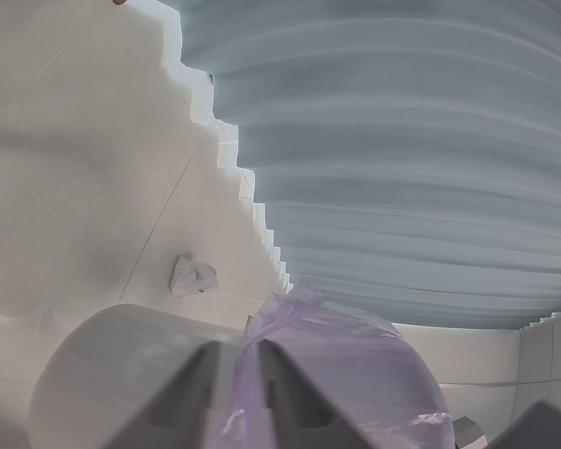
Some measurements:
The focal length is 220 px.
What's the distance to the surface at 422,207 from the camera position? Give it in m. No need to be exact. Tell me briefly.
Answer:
The estimated depth of the surface at 422,207 from the camera is 0.74 m.
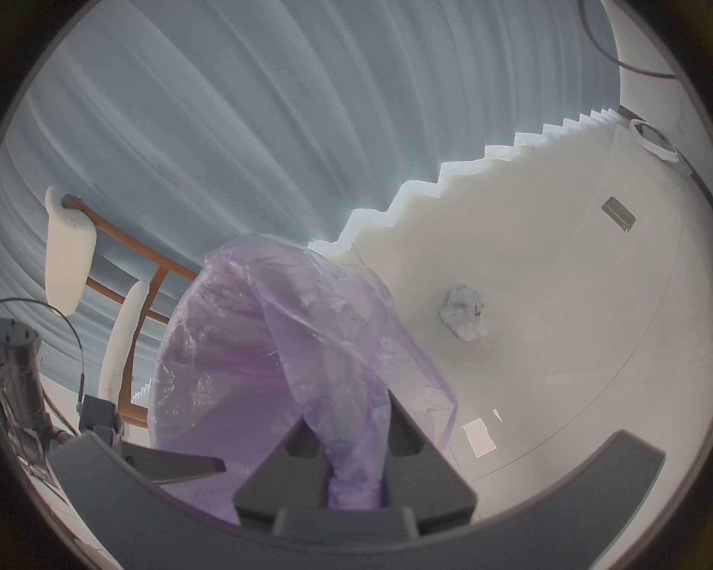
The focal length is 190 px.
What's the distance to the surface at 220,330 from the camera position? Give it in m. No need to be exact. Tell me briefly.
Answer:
The estimated depth of the surface at 220,330 from the camera is 0.16 m.
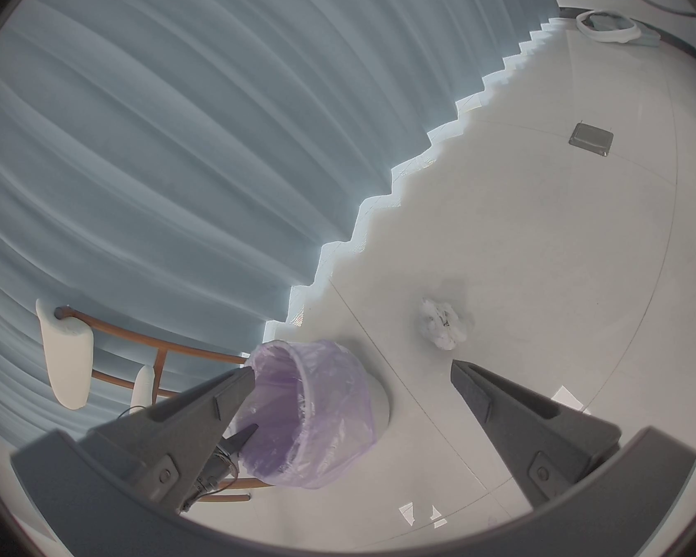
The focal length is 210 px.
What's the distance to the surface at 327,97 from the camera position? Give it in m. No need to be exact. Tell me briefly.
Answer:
The estimated depth of the surface at 327,97 from the camera is 0.44 m.
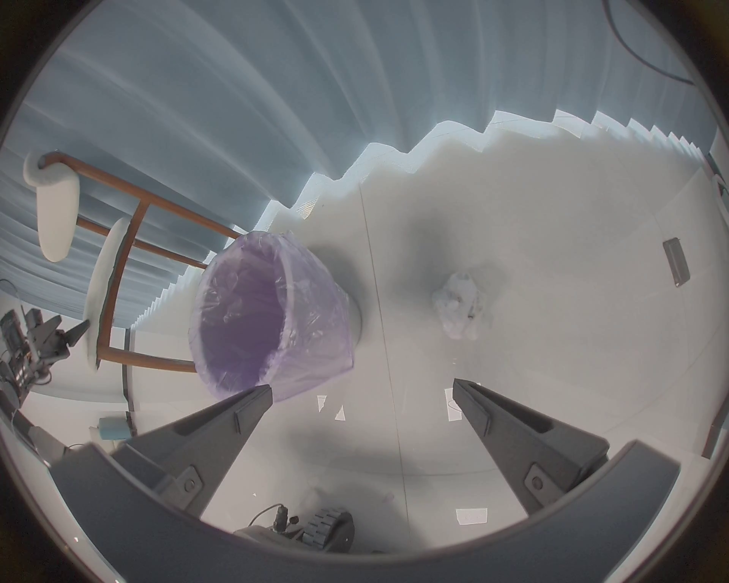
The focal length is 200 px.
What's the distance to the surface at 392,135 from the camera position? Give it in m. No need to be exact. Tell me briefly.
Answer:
The estimated depth of the surface at 392,135 from the camera is 0.41 m.
